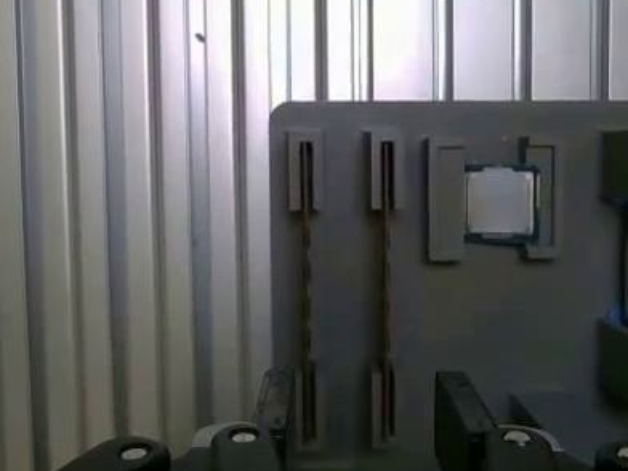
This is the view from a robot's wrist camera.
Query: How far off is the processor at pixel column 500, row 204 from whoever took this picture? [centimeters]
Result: Around 29.5 centimeters.
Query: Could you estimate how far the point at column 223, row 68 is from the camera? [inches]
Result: Around 11.7 inches.
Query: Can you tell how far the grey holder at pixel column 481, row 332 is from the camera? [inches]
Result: Around 12.3 inches.
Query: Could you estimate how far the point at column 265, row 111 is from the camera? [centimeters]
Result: Around 30.1 centimeters.
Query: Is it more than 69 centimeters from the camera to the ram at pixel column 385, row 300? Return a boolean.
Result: False
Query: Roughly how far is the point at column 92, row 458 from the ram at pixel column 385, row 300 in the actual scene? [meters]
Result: Around 0.213 meters.
